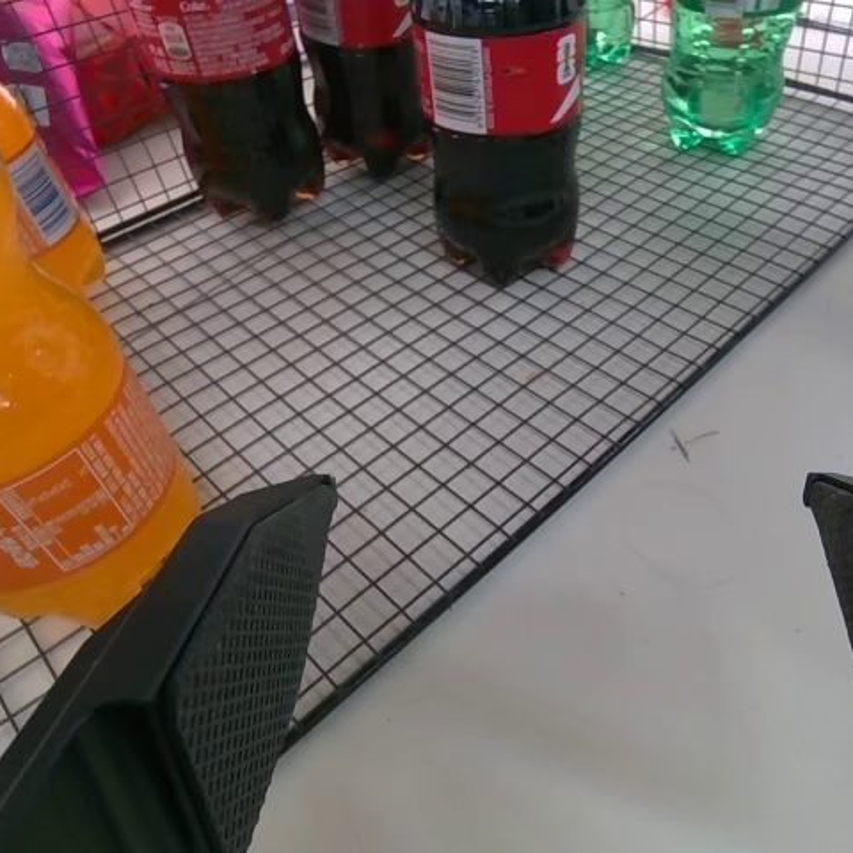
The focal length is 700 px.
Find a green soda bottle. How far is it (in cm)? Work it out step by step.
Location: (725, 61)
Endpoints: (666, 66), (783, 80)
Size in pixels = sqrt((783 - 666)^2 + (80 - 66)^2) = 118 px
Actual size: about 5.7 cm
Depth = focal length * actual size / size in pixels = 700 * 5.7 / 118 = 33.8 cm
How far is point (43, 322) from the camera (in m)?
0.144
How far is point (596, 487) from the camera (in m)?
0.221
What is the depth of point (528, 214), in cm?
26.3
